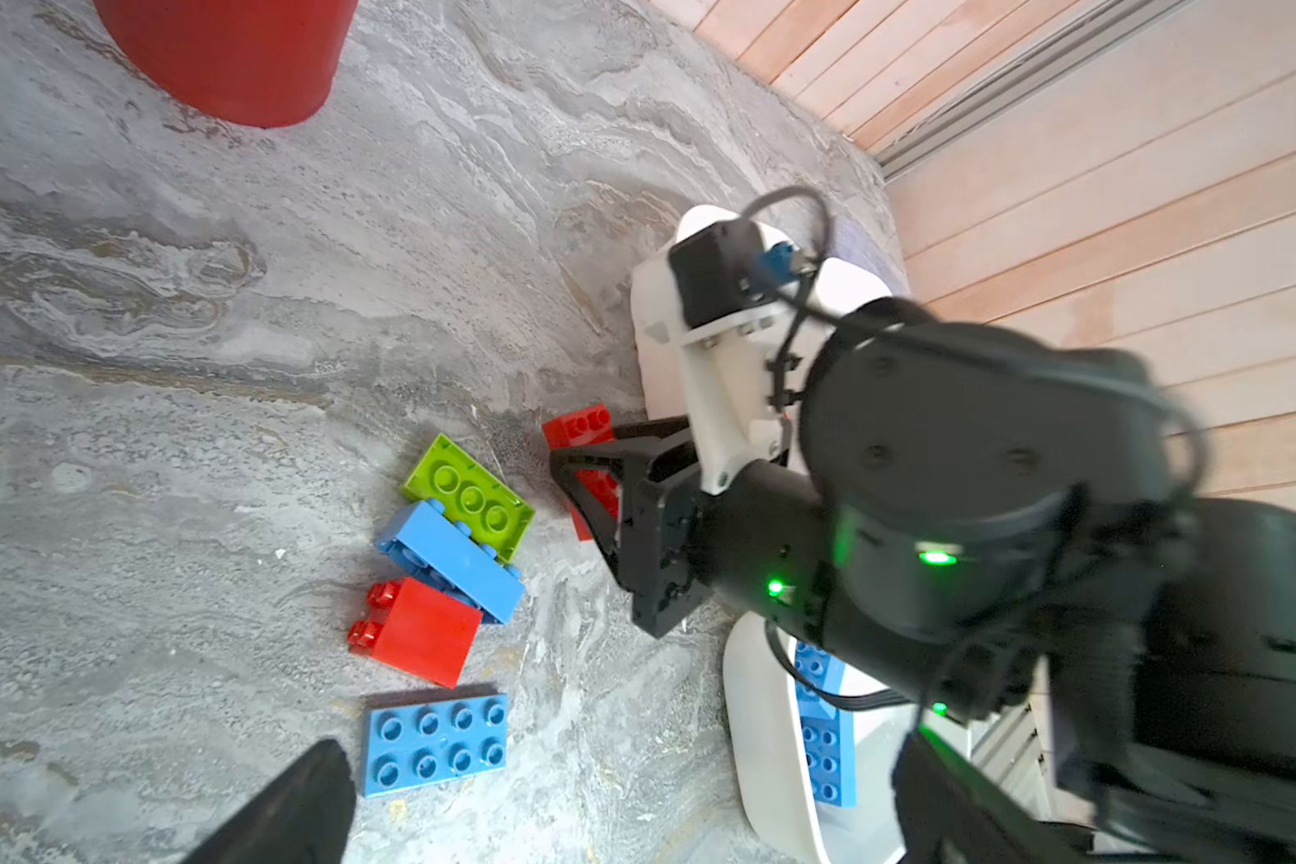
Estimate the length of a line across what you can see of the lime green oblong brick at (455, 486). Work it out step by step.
Real span ~ 6.4 cm
Edges: (419, 461), (524, 534)
Span in pixels = sqrt((524 - 419)**2 + (534 - 461)**2) = 128 px
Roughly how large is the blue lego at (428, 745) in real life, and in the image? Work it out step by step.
Real span ~ 6.1 cm
Edges: (367, 753), (505, 736)
Span in pixels = sqrt((505 - 367)**2 + (753 - 736)**2) = 139 px
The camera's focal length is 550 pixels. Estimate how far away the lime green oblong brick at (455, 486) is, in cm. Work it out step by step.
Depth = focal length * real span / span in pixels = 550 * 6.4 / 128 = 27.5 cm
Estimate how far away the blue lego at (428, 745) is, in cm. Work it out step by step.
Depth = focal length * real span / span in pixels = 550 * 6.1 / 139 = 24.1 cm
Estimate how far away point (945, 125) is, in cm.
75.7
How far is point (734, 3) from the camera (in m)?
0.554
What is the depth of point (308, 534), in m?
0.239
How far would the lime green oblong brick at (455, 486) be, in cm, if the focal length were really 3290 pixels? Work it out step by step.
Depth = focal length * real span / span in pixels = 3290 * 6.4 / 128 = 164.5 cm
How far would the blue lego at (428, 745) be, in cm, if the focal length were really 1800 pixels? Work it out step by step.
Depth = focal length * real span / span in pixels = 1800 * 6.1 / 139 = 79.0 cm
